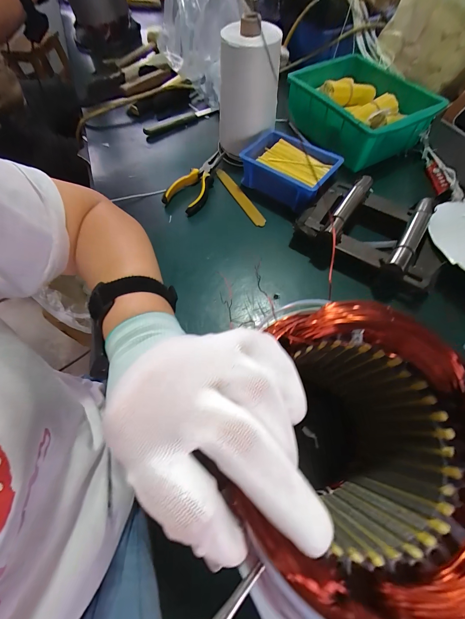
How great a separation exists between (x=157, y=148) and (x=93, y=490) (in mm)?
587

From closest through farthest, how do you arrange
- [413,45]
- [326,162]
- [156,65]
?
1. [326,162]
2. [413,45]
3. [156,65]

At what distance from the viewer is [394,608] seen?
0.091 metres

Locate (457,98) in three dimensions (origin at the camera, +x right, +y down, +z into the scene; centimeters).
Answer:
(38.2, -35.9, 41.8)

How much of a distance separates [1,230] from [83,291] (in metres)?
0.745

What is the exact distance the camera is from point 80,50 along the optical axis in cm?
74.4

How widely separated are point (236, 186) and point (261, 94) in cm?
23.1

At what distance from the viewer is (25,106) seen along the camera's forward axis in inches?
33.91

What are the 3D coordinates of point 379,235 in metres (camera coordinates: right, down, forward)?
(0.226, -0.114, 0.379)

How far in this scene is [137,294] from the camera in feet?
0.709

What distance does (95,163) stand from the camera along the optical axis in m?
0.486

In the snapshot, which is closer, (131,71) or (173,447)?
(173,447)

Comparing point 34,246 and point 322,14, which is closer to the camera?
point 34,246

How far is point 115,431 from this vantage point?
105 millimetres

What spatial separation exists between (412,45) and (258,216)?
0.513 m

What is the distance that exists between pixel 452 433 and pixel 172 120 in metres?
0.650

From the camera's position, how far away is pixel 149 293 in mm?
220

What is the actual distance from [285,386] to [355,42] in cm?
80.8

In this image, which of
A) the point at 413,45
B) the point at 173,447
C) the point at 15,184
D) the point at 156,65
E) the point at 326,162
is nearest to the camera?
the point at 173,447

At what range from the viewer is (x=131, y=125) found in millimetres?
543

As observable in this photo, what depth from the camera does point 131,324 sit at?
0.190m

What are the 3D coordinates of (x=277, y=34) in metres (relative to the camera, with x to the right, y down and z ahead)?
(0.064, -0.389, 0.347)

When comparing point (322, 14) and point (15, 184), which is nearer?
point (15, 184)
